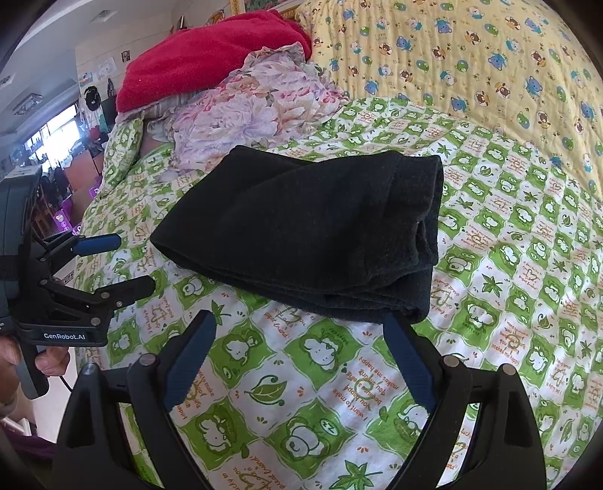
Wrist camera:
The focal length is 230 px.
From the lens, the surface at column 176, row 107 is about 43.2 cm away.
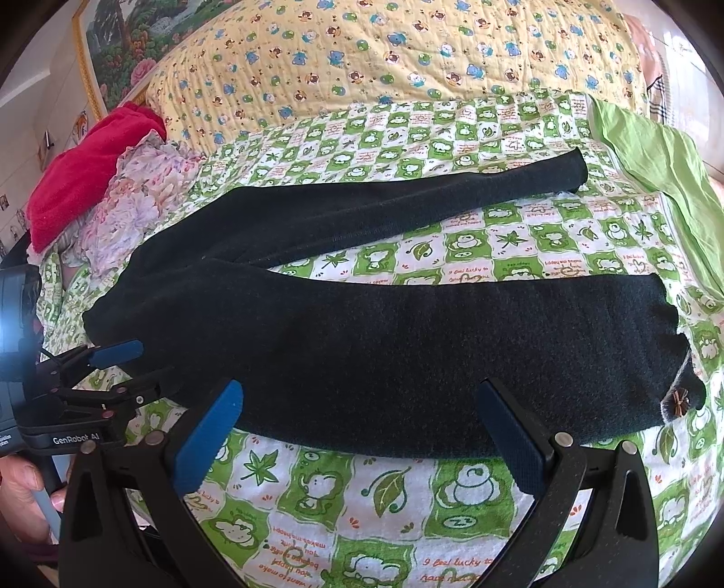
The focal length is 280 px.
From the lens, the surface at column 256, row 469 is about 14.2 cm away.
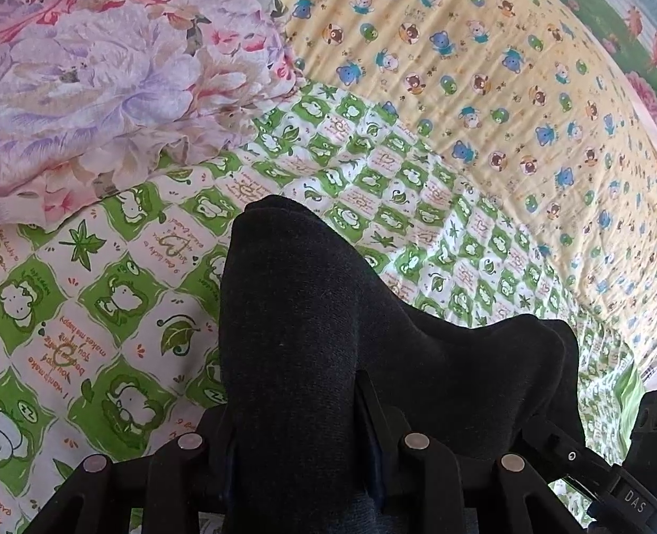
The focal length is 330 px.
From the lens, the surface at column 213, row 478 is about 6.2 cm away.
